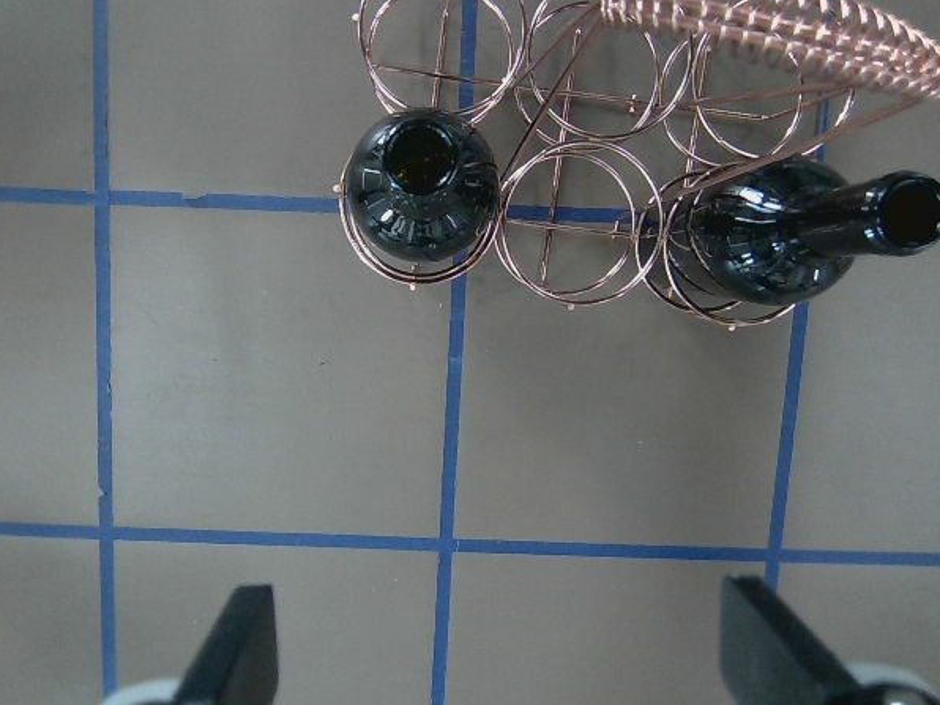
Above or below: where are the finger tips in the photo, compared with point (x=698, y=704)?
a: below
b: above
b

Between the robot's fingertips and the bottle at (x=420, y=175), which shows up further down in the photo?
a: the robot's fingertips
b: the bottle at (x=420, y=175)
a

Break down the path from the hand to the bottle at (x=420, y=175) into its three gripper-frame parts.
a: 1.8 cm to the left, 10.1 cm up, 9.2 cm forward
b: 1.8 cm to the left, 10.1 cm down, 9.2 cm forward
a

